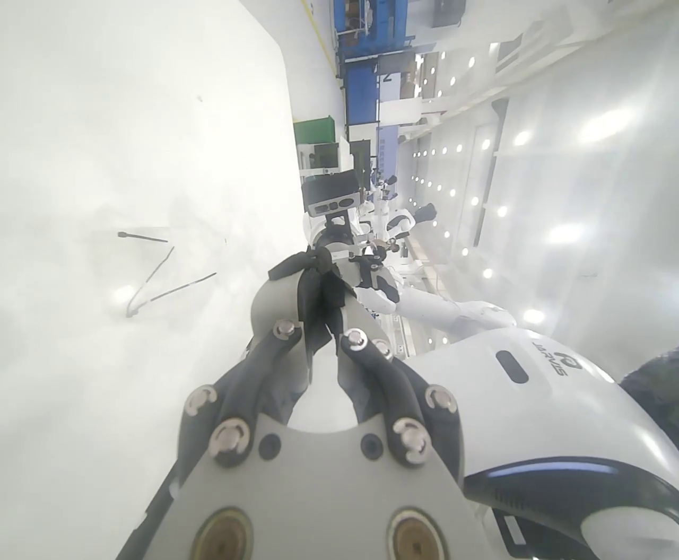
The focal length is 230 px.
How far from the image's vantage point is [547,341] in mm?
419

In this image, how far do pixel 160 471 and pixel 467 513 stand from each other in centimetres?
36.7

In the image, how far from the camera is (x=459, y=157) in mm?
5733

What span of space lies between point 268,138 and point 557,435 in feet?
2.44

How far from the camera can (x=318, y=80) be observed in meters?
3.45

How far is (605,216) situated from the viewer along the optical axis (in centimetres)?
348.4

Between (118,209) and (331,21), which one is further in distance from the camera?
(331,21)

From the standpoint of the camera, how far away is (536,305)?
448.6 cm

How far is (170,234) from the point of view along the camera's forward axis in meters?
0.30

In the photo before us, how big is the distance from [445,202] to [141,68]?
6.92 m

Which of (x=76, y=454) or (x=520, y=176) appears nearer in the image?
(x=76, y=454)

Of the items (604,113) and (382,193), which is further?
(604,113)

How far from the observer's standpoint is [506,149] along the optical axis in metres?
4.88

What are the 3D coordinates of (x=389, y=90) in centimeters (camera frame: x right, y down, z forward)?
(132.9, -394.0, 499.0)

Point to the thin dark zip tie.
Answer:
[144, 238]

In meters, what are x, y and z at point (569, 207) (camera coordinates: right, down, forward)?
(3.996, -1.156, 3.888)

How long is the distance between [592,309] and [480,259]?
217.8cm

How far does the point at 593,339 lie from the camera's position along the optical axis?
3.69 meters
